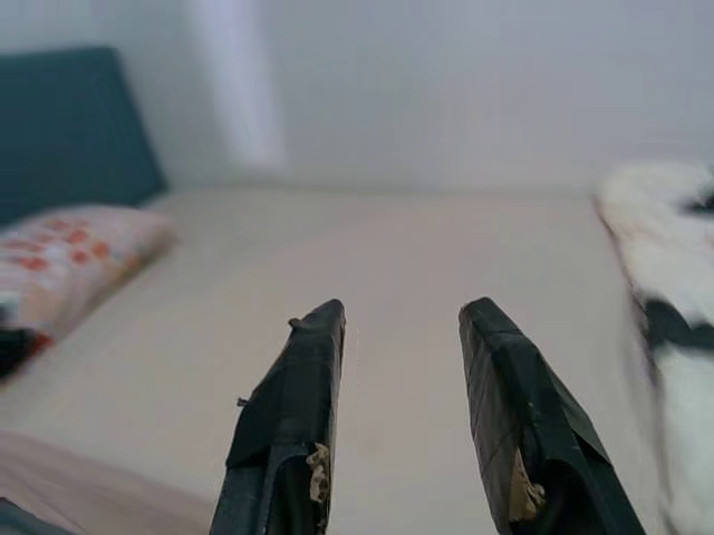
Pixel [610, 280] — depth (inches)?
28.7 inches

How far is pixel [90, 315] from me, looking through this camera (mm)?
856 millimeters

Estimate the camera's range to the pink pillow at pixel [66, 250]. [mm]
840 millimeters

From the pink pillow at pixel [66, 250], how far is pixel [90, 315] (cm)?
12.9 centimeters

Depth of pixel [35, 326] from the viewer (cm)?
77.3 centimeters

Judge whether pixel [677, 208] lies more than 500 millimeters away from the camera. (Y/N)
Y

